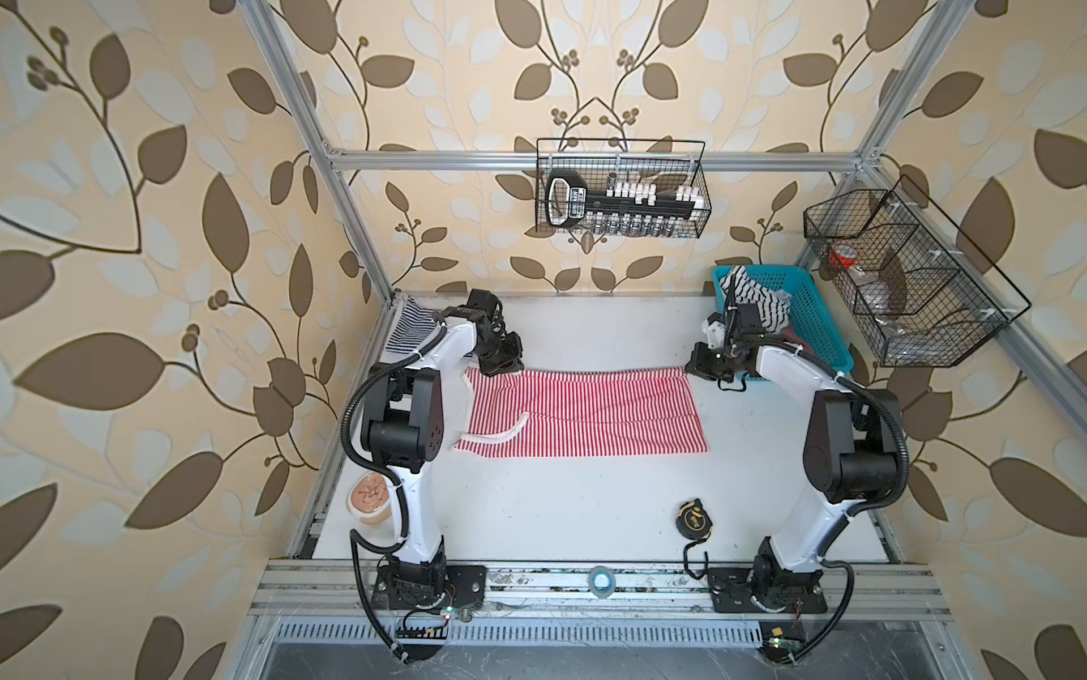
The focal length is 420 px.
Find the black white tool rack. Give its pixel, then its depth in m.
(619, 207), 0.851 m
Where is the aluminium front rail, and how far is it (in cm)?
(285, 590), 76.5 cm
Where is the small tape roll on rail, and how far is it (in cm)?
(602, 581), 76.6 cm
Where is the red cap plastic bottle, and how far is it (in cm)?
(869, 285), 71.5 cm
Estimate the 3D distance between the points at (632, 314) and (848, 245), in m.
0.525
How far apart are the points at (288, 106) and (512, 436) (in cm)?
81.9
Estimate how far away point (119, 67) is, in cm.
52.7
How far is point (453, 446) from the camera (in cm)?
90.5
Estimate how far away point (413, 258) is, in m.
1.170
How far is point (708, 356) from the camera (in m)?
0.865
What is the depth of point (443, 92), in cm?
84.3
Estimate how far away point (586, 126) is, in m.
0.891
